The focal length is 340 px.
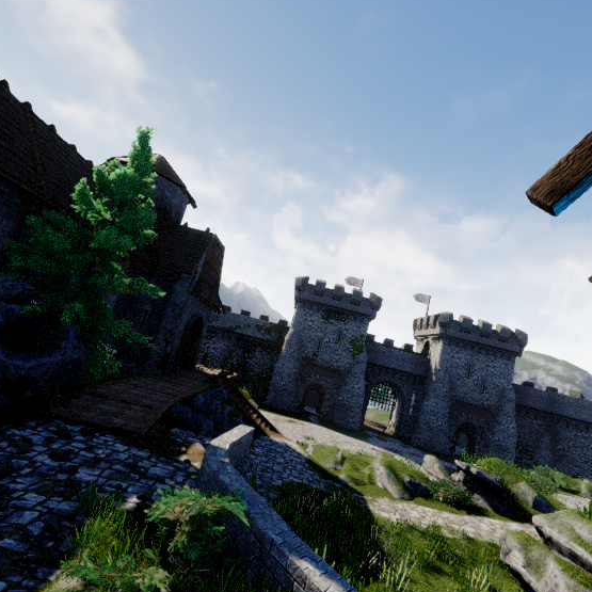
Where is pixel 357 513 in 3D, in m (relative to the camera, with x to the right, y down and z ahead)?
(2.22, 7.76, 12.49)

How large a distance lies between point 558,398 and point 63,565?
5537 cm

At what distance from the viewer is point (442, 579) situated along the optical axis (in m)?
10.0

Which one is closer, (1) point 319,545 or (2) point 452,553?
(1) point 319,545

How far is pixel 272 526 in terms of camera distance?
5.27 metres

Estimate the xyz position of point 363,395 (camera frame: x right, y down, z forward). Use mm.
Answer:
(8669, 12707, 44305)

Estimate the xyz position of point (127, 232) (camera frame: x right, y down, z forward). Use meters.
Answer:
(-5.90, -2.26, 11.99)

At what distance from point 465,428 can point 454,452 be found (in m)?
3.39

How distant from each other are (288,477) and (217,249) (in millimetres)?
14969

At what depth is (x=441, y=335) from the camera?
148 feet

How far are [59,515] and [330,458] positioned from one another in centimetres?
1470

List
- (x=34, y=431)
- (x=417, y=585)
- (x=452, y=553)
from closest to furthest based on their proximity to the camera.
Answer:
(x=34, y=431), (x=417, y=585), (x=452, y=553)

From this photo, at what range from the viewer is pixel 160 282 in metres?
20.2

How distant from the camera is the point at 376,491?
1553 cm

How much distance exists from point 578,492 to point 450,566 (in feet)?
89.0

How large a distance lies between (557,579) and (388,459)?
1024 centimetres

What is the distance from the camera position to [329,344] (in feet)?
148

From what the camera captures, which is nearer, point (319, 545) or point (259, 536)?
point (259, 536)

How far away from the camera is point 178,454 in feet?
28.9

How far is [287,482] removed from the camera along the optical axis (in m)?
13.2

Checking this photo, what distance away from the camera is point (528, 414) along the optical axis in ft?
149

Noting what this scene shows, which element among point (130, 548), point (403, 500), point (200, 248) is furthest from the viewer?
point (200, 248)

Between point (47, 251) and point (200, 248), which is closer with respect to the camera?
point (47, 251)
